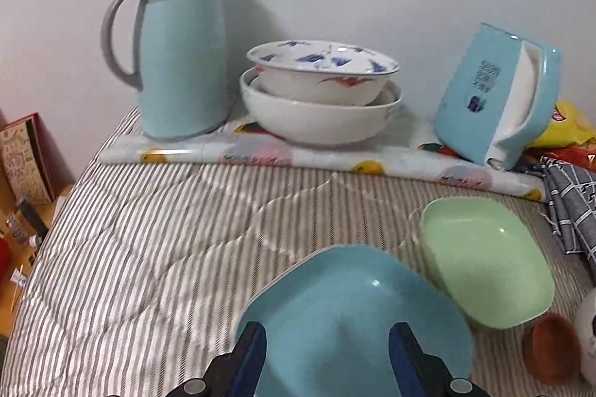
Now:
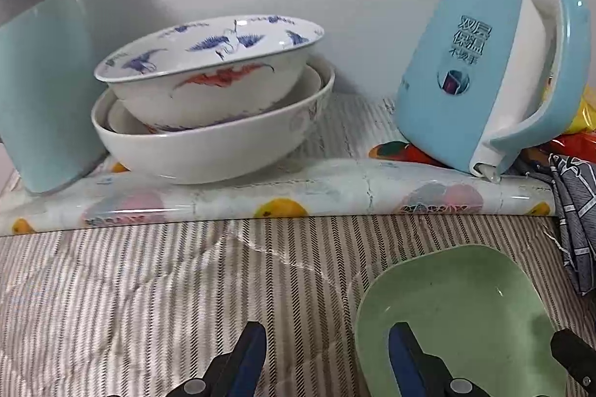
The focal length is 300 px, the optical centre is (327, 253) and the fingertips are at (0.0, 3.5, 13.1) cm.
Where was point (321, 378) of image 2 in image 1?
[397, 260]
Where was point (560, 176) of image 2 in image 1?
[547, 170]
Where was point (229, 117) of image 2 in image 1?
[346, 104]
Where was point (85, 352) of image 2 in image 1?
[221, 237]
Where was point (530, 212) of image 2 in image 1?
[526, 195]
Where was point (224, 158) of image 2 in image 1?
[341, 128]
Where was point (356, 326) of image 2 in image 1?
[416, 235]
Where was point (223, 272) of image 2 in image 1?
[332, 198]
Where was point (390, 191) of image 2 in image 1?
[434, 166]
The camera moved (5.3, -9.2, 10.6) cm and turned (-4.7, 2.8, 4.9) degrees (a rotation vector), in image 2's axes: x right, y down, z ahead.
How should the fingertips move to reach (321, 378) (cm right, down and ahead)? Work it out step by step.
Same point in image 1: (397, 260)
Lens distortion: small
Corrected for the turn = (397, 260) rotated by (4.7, -2.8, -4.9) degrees = (381, 230)
Disparity in y = 230 - 378 = -148 px
Pixels from centre = 230 - 253 = -23 px
Depth = (focal length * move down - pixels from centre * move ahead) / disparity = (300 * (-9.2) - (-23) * 10.6) / (-148) = (-2760 - (-243.8)) / (-148) = -2516.2 / (-148) = 17.0 cm
Right of the camera: about -0.4 cm
Down from the camera: about 7.6 cm
From the fingertips = (right, down, depth) - fingertips = (-0.4, 7.6, 17.0) - (0.0, 3.5, 13.1) = (-0.4, 4.1, 3.9) cm
Would the fingertips close on that exact spot? no
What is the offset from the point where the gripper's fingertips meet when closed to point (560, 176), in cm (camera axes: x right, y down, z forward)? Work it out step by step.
Same point in image 1: (547, 170)
Lens distortion: too large to triangulate
Depth: about 21.8 cm
Right of the camera: about 22.6 cm
Down from the camera: about -7.5 cm
From the fingertips = (right, down, depth) - fingertips = (22.6, -7.5, 21.8) - (0.0, 3.5, 13.1) = (22.6, -11.0, 8.7) cm
Would the fingertips close on that exact spot? no
